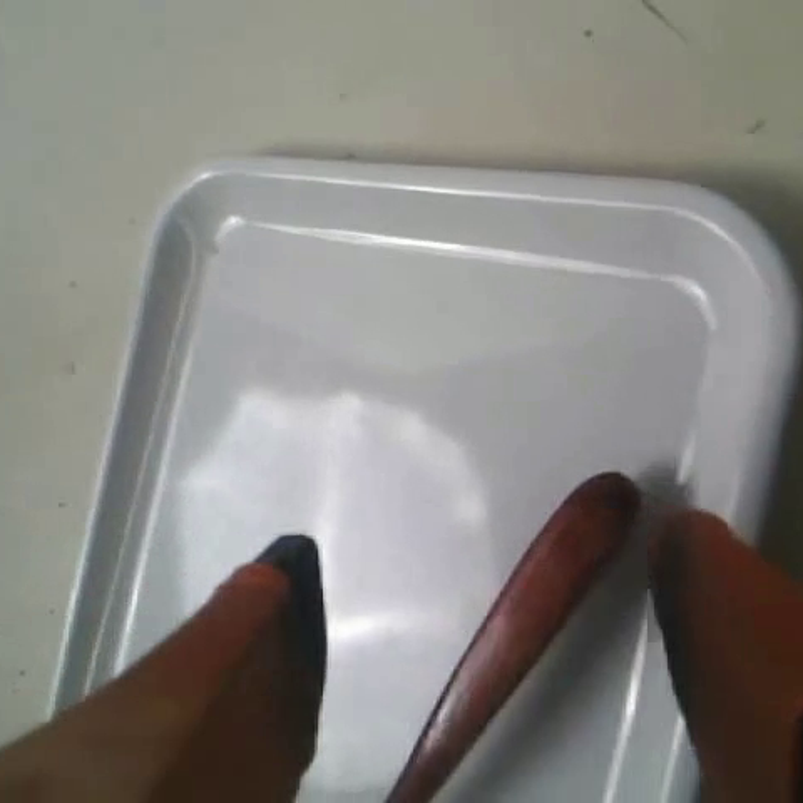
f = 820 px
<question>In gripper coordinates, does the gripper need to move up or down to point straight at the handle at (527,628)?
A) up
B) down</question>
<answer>B)</answer>
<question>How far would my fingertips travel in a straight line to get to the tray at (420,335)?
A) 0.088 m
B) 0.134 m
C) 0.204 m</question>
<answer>A)</answer>
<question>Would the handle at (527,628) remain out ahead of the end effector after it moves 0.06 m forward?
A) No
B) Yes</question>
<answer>A)</answer>
